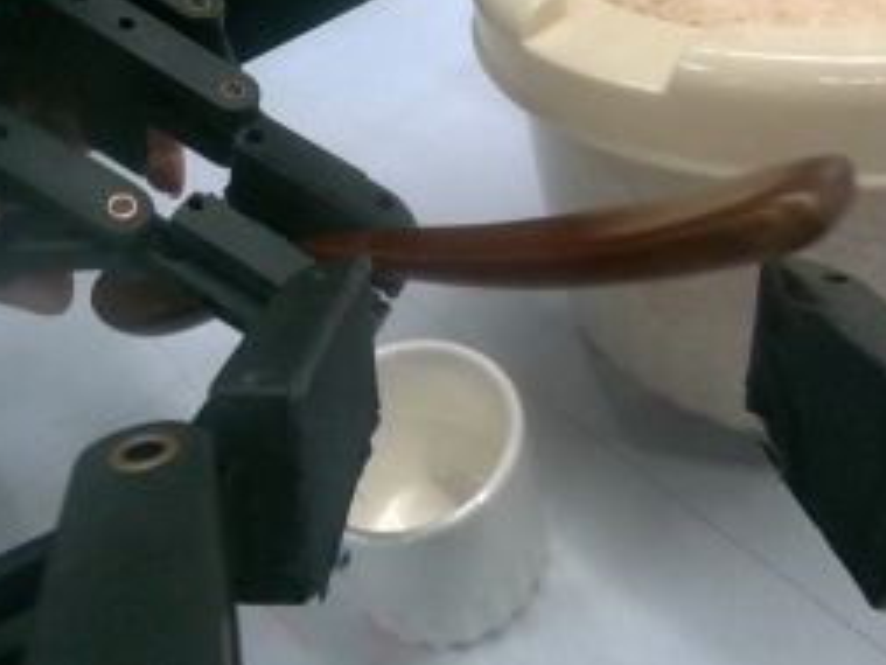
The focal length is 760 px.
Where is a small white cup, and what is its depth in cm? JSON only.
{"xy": [439, 488], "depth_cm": 24.9}
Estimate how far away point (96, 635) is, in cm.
4.9
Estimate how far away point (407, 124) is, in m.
0.445
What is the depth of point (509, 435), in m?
0.192
